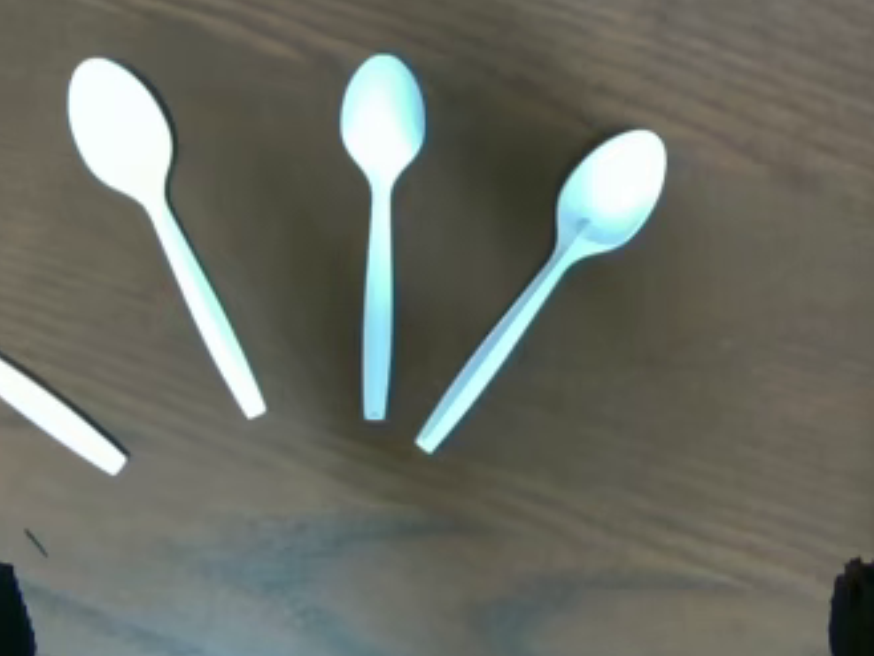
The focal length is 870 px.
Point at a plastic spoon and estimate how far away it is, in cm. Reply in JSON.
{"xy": [120, 126], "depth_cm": 36.5}
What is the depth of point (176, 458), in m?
0.340
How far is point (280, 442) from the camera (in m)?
0.344
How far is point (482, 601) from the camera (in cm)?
33.3
